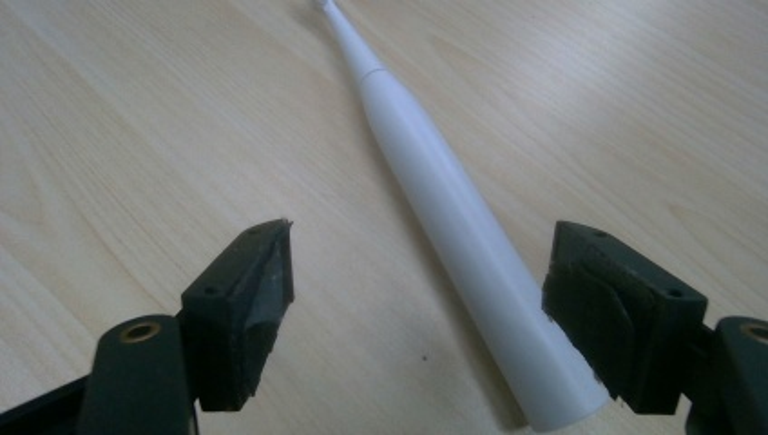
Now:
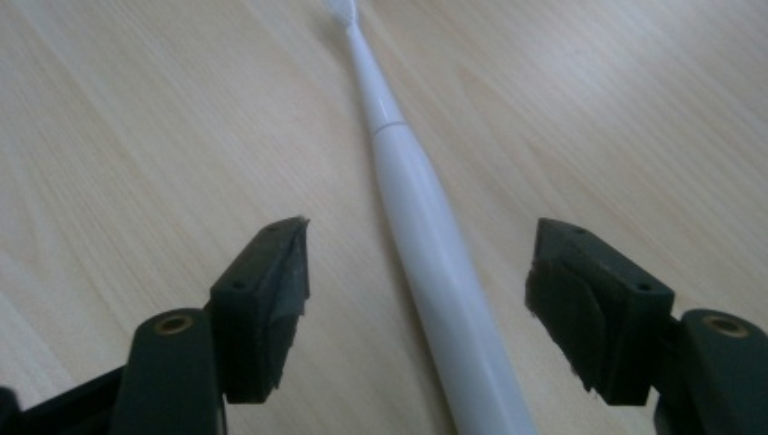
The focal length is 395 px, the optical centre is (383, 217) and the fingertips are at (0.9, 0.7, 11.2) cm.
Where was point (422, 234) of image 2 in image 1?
[419, 159]
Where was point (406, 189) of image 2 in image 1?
[397, 121]
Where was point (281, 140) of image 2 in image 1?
[273, 103]
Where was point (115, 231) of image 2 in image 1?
[120, 191]
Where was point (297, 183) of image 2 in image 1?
[293, 137]
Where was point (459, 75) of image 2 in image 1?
[430, 41]
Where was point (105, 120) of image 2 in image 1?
[106, 99]
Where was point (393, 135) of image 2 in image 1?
[378, 79]
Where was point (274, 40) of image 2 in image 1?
[258, 25]
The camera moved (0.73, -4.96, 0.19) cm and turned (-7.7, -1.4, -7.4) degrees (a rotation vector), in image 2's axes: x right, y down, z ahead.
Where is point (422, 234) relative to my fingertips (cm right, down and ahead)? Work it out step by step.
Same point in image 1: (419, 159)
Lens distortion: small
With the camera's turn undone = (419, 159) rotated by (7.7, 1.4, 7.4) degrees = (441, 109)
Shift in y = 109 - 234 = -125 px
Pixels from centre = 109 - 217 = -108 px
Depth = (focal length · move down - pixels from centre · move ahead) / shift = (395 · (-4.96) - (-108) · 0.19) / (-125) = (-1959.2 - (-20.52)) / (-125) = -1938.68 / (-125) = 15.5 cm
Right of the camera = (x - centre x) · depth / focal length = (422 - 383) · 15.5 / 395 = 1.5 cm
Down from the camera = (y - centre y) · depth / focal length = (234 - 217) · 15.5 / 395 = 0.7 cm
Offset = (right, down, depth) - fingertips = (1.5, 0.7, 15.5) - (0.9, 0.7, 11.2) = (0.6, 0.0, 4.3) cm
Would closing now pinch that exact spot? no
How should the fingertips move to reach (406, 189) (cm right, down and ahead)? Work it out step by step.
Same point in image 1: (397, 121)
Lens distortion: small
With the camera's turn undone = (397, 121) rotated by (7.7, 1.4, 7.4) degrees = (424, 66)
Shift in y = 66 - 189 = -123 px
Pixels from centre = 66 - 217 = -151 px
Depth = (focal length · move down - pixels from centre · move ahead) / shift = (395 · (-4.96) - (-151) · 0.19) / (-123) = (-1959.2 - (-28.69)) / (-123) = -1930.51 / (-123) = 15.7 cm
Right of the camera = (x - centre x) · depth / focal length = (406 - 383) · 15.7 / 395 = 0.9 cm
Down from the camera = (y - centre y) · depth / focal length = (189 - 217) · 15.7 / 395 = -1.1 cm
Offset = (right, down, depth) - fingertips = (0.9, -1.1, 15.7) - (0.9, 0.7, 11.2) = (0.0, -1.8, 4.5) cm
Would closing now pinch that exact spot? no
